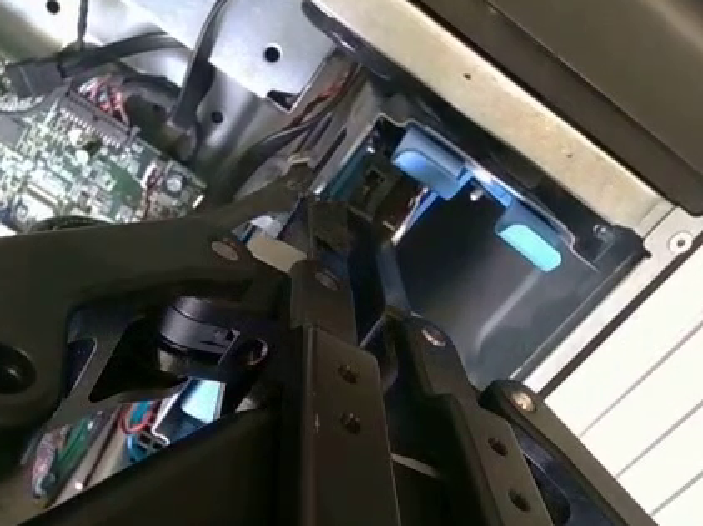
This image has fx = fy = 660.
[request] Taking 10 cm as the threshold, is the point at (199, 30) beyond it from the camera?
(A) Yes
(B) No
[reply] A
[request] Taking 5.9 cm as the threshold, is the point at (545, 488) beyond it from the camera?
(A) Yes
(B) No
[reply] A
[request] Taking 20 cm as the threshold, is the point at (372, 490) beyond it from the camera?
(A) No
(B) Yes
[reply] A
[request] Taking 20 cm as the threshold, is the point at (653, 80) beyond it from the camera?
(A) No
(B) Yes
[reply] A
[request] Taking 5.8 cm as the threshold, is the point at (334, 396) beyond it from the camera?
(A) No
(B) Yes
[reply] B
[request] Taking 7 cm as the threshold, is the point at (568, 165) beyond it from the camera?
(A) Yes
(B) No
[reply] A
